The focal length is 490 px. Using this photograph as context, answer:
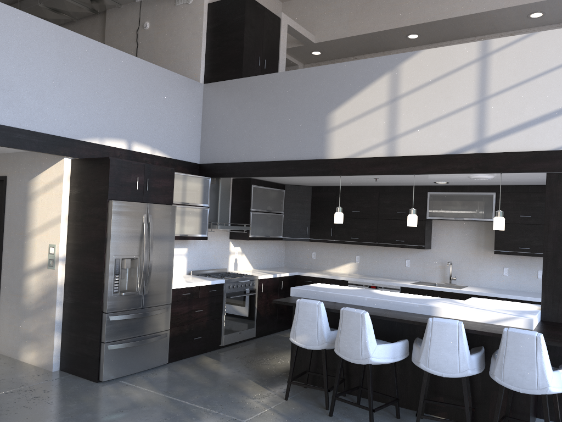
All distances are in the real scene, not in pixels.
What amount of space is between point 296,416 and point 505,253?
3.82 m

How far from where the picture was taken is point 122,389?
4.54 metres

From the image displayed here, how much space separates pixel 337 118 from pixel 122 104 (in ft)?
8.07

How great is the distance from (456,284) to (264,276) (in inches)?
108

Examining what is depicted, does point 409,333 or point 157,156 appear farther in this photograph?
point 157,156

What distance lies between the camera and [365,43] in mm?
7842

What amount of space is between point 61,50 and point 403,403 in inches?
188

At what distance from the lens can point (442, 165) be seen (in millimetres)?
4873

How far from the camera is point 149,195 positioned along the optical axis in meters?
5.15

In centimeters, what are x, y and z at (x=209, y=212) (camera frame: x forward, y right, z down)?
(670, -98, -8)

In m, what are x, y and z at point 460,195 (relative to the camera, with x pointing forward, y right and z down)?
(6.70, 2.48, -0.31)

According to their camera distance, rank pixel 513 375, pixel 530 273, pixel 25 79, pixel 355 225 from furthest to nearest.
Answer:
1. pixel 355 225
2. pixel 530 273
3. pixel 25 79
4. pixel 513 375

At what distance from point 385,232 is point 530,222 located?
6.37ft

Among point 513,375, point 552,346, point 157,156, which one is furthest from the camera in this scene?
point 157,156

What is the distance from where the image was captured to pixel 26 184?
17.6 ft

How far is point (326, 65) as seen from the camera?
5.67 meters

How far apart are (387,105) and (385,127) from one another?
231 mm

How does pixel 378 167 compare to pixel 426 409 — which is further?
pixel 378 167

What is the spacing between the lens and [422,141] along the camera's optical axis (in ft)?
16.4

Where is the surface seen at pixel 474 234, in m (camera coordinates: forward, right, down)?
(6.91, 2.75, 0.22)

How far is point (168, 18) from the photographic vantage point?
7.09m

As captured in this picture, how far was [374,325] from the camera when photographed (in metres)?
4.61

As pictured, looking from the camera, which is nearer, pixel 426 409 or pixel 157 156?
pixel 426 409
